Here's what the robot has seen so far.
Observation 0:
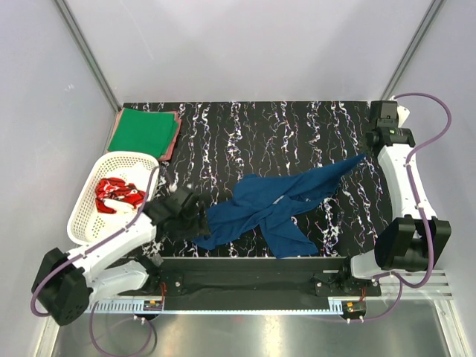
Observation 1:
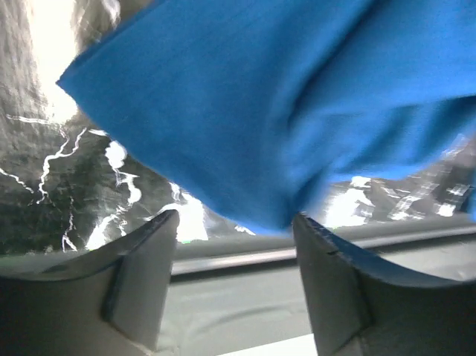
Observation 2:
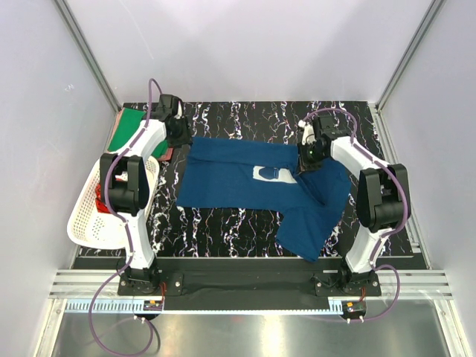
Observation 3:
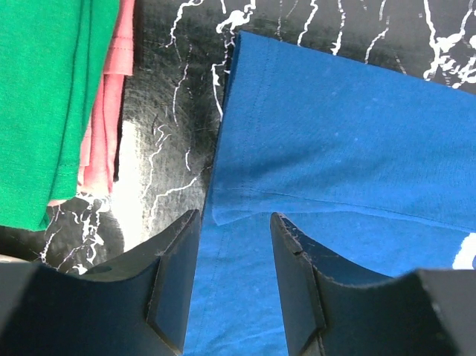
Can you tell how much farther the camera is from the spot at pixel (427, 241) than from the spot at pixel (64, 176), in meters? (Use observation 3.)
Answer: Roughly 0.116 m farther from the camera.
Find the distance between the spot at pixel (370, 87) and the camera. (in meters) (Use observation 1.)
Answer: About 0.136 m.
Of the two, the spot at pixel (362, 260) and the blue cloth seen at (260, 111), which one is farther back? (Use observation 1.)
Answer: Probably the blue cloth seen at (260, 111).
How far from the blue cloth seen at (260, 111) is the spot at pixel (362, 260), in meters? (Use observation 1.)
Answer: It comes to 0.090 m.
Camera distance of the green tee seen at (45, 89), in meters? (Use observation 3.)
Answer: Depth: 0.144 m.
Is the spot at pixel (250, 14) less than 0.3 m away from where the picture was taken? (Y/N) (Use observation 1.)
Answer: Y
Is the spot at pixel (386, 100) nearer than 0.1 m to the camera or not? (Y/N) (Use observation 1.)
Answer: N
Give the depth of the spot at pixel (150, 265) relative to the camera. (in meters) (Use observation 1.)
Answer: About 0.103 m.
